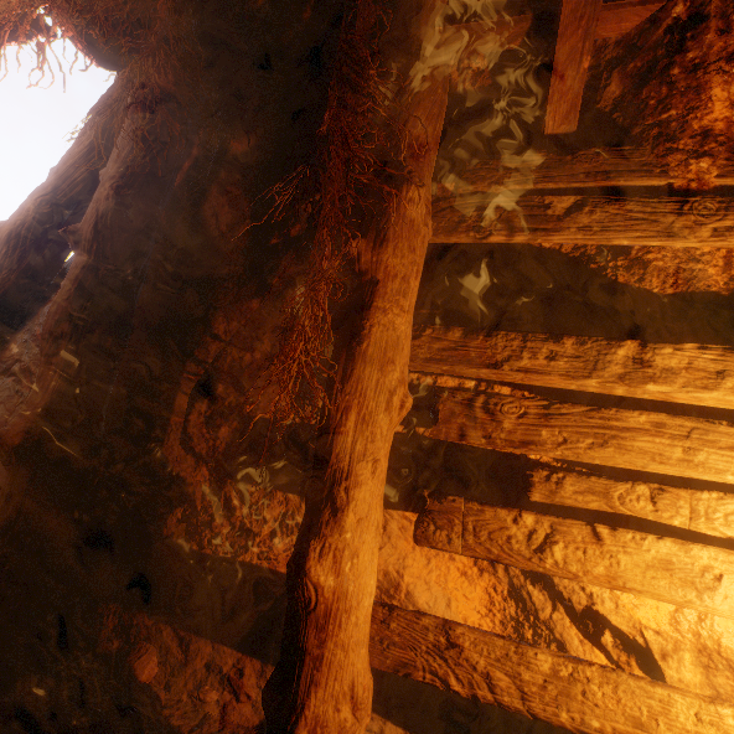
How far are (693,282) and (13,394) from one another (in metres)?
4.24

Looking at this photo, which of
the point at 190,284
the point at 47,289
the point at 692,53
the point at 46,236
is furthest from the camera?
the point at 47,289

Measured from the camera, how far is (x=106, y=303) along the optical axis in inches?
97.6

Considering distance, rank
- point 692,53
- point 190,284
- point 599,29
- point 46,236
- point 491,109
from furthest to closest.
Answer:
point 46,236 → point 190,284 → point 491,109 → point 599,29 → point 692,53

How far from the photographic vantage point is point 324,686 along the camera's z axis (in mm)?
1514

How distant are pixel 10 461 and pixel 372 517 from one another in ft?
6.93

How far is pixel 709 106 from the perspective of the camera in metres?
1.74

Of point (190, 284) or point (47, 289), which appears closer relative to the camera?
point (190, 284)

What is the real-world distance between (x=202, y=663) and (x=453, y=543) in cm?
178

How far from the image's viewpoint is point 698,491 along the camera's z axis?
1.59 meters

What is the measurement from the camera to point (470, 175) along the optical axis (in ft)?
6.90

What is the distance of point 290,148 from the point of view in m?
2.59

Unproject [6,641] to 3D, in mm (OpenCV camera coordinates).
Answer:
(-1944, 1482, 2163)

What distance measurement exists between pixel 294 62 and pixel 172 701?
3842 mm

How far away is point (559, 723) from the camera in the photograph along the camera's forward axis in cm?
155

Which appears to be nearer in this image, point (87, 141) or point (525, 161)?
point (525, 161)

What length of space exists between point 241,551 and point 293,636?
104cm

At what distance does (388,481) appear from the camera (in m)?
2.28

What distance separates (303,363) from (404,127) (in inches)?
51.9

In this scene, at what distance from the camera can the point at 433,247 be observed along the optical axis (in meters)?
2.39

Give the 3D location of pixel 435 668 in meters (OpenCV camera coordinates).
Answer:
(0.29, 1.27, 1.69)

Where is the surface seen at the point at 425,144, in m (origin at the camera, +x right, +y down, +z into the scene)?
(0.29, -1.10, 1.95)

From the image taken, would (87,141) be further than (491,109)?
Yes
